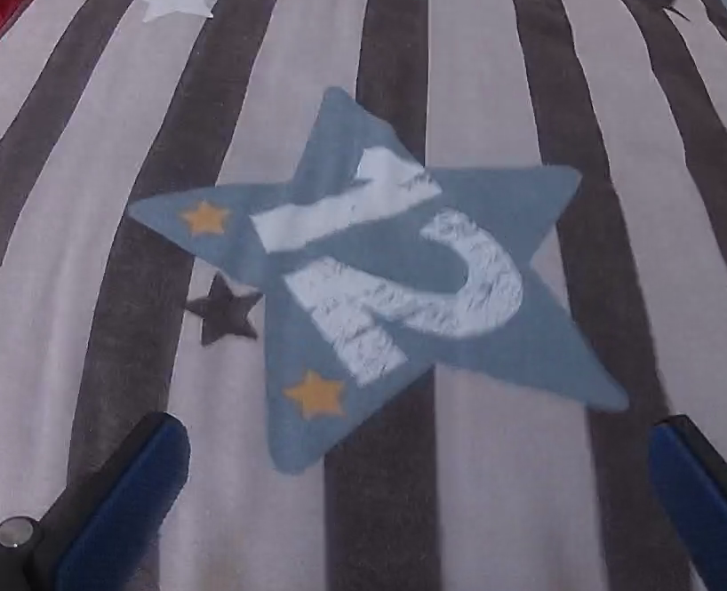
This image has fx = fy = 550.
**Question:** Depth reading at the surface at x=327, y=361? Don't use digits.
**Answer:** two hundred six millimetres

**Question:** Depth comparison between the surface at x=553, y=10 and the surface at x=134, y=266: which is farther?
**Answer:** the surface at x=553, y=10

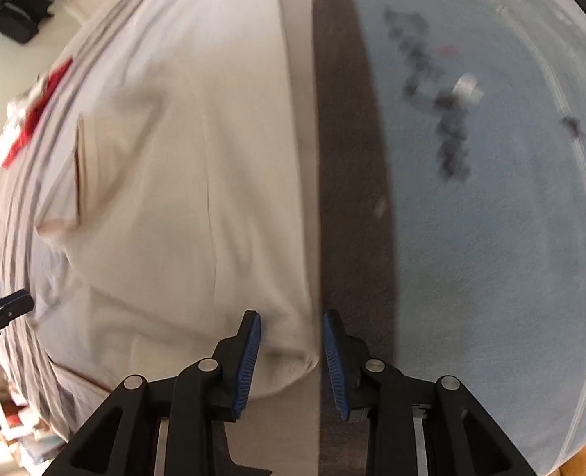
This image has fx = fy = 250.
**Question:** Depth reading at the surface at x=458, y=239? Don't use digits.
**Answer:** one hundred fourteen millimetres

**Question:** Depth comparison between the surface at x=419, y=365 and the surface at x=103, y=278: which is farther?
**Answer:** the surface at x=103, y=278

